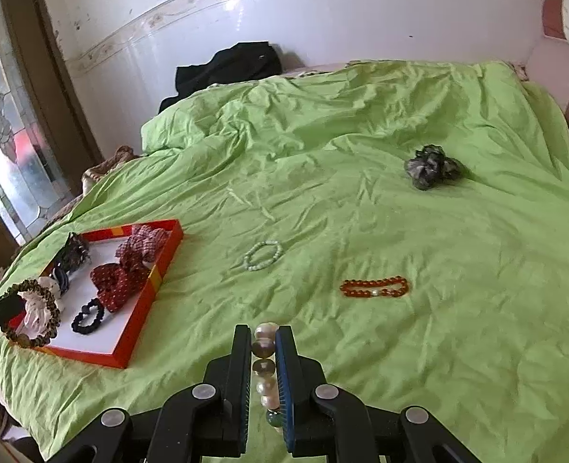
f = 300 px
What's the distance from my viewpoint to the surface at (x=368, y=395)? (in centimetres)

21.2 centimeters.

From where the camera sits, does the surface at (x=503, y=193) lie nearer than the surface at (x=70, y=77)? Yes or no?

Yes.

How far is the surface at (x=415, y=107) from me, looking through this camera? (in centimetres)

53.1 centimeters.

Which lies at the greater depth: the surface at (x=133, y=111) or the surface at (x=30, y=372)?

The surface at (x=133, y=111).

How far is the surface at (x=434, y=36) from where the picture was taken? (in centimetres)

64.6 centimeters.

